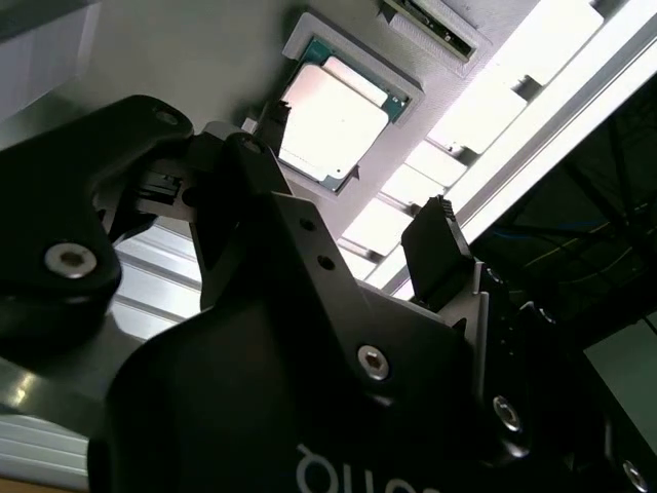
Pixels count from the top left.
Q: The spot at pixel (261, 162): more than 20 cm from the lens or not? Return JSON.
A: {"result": false}
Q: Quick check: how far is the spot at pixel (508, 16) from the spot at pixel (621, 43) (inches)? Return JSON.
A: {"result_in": 2.2}
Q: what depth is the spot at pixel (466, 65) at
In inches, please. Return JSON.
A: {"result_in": 5.7}
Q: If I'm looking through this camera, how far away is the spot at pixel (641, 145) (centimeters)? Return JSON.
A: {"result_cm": 105.8}
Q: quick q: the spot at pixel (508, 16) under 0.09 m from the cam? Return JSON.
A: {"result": false}
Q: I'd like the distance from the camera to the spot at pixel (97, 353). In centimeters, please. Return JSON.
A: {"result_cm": 6.3}
